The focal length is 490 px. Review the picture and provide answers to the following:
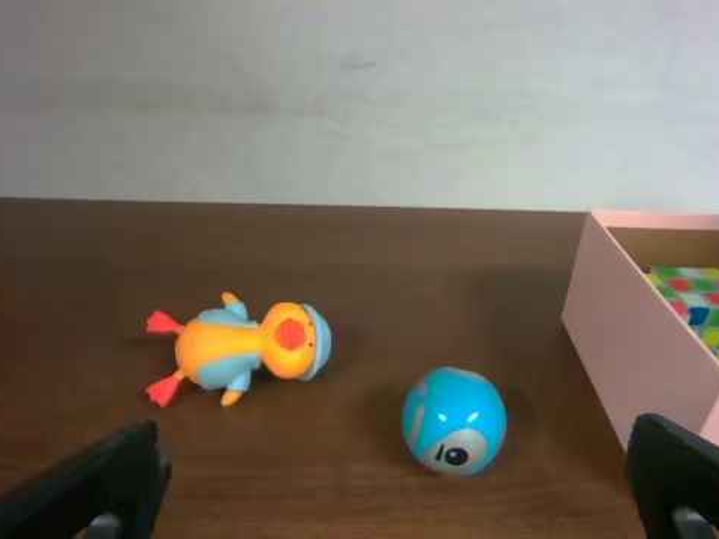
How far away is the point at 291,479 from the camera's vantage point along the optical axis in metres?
0.28

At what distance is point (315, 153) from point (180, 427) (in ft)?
1.23

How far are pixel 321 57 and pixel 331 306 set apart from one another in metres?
0.29

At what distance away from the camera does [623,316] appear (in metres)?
0.29

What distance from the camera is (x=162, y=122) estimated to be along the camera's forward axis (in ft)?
1.95

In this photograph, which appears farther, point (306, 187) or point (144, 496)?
point (306, 187)

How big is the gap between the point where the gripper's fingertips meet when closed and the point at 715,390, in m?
0.19

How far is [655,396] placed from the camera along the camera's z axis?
0.26 meters

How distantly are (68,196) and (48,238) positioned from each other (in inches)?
4.79

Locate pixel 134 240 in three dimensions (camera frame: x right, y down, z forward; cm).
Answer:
(-24.3, -3.2, 54.9)

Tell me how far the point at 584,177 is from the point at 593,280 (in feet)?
0.96

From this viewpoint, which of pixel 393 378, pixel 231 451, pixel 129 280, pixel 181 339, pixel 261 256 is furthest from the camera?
pixel 261 256

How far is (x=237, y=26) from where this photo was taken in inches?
21.02

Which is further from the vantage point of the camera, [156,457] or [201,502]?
[201,502]

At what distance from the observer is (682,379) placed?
229mm

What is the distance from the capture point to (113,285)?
470mm

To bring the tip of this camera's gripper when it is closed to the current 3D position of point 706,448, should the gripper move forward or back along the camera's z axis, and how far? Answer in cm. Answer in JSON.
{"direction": "back", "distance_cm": 2.4}

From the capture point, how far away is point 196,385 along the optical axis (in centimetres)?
35.2

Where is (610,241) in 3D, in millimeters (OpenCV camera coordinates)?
(170, -19, 316)

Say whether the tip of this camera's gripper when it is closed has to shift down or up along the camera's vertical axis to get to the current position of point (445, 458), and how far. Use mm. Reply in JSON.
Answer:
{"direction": "down", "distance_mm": 68}

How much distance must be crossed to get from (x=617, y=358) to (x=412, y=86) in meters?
0.38

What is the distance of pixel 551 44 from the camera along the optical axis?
1.684ft

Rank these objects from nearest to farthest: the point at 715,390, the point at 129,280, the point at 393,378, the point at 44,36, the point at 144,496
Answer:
the point at 144,496 → the point at 715,390 → the point at 393,378 → the point at 129,280 → the point at 44,36

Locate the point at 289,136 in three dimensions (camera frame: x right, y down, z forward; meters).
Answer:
(-0.082, -0.158, 0.590)

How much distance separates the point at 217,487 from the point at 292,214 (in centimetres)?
37.8

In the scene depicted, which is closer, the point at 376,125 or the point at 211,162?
the point at 376,125

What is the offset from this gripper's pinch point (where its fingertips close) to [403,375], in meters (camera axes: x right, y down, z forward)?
(0.025, 0.043, 0.260)
